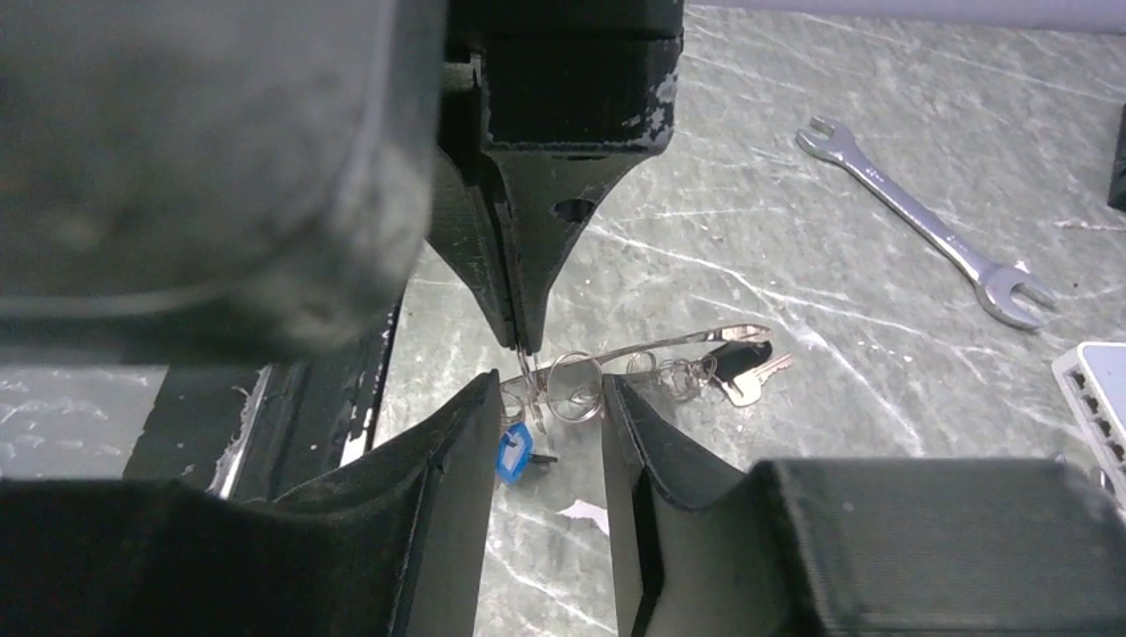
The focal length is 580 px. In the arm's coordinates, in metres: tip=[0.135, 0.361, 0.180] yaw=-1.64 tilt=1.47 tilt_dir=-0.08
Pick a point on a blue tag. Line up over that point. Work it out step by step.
Blue tag: at (514, 451)
Going straight down, the gripper lands at: (551, 388)
Offset right in the image ≈ -0.015 m
Offset up in the image ≈ 0.041 m, after correcting for the viewing angle (in raw pixels, the point is below the landing spot)
Image right, in the arm's axes = (cos(yaw), sin(yaw)) = (cos(-1.64), sin(-1.64)) = (-0.069, -0.998)
Image up, in the arm's axes = (-sin(yaw), cos(yaw)) = (0.998, -0.069)
Move = offset right × image right + offset up × image up = -0.015 × (-0.069, -0.998) + 0.041 × (0.998, -0.069) = (0.042, 0.012) m
New position = tip + move = (0.135, 0.361) + (0.042, 0.012) = (0.177, 0.373) m
Distance to move = √(0.042² + 0.012²) = 0.044 m
Lined up already (within 0.02 m)? 0.044 ≥ 0.02, so no
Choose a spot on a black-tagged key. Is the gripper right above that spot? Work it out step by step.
Black-tagged key: at (736, 361)
Going straight down, the gripper lands at: (551, 388)
Offset right in the image ≈ 0.116 m
Offset up in the image ≈ 0.108 m
Image right, in the arm's axes = (cos(yaw), sin(yaw)) = (cos(-1.64), sin(-1.64)) = (-0.069, -0.998)
Image up, in the arm's axes = (-sin(yaw), cos(yaw)) = (0.998, -0.069)
Move = offset right × image right + offset up × image up = 0.116 × (-0.069, -0.998) + 0.108 × (0.998, -0.069) = (0.100, -0.123) m
New position = tip + move = (0.135, 0.361) + (0.100, -0.123) = (0.235, 0.238) m
Distance to move = √(0.100² + (-0.123)²) = 0.159 m
Lined up (within 0.02 m)? 0.159 ≥ 0.02, so no
